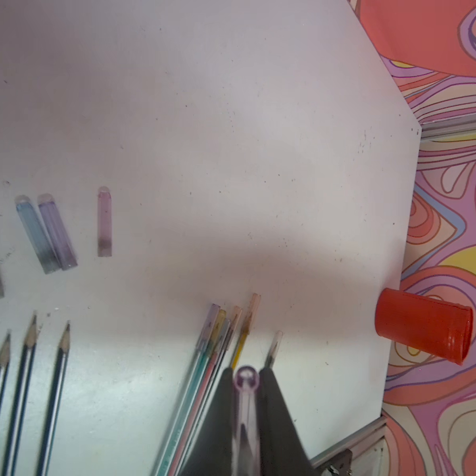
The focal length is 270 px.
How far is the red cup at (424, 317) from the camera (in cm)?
49.9
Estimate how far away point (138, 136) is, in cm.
22.6
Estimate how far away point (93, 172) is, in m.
0.206
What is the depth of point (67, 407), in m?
0.205
